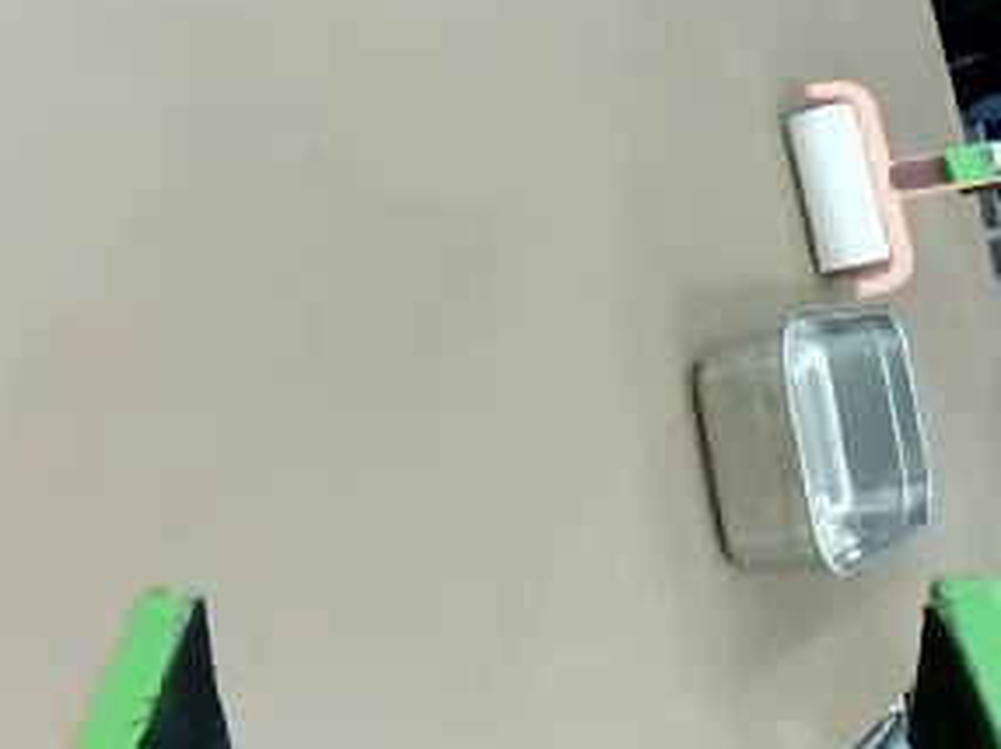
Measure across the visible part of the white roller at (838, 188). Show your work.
Physical span ~ 10.1 cm
Opposite edges: (819, 106), (856, 266)
Span in pixels = sqrt((856 - 819)**2 + (266 - 106)**2) = 164 px
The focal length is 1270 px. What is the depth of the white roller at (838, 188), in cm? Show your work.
Distance from the camera = focal length * physical span / span in pixels = 1270 * 10.1 / 164 = 78.2 cm
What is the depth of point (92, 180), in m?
0.34
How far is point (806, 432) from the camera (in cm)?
58.1
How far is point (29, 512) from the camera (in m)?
0.30
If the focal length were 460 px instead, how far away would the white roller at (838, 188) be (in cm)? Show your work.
Distance from the camera = focal length * physical span / span in pixels = 460 * 10.1 / 164 = 28.3 cm
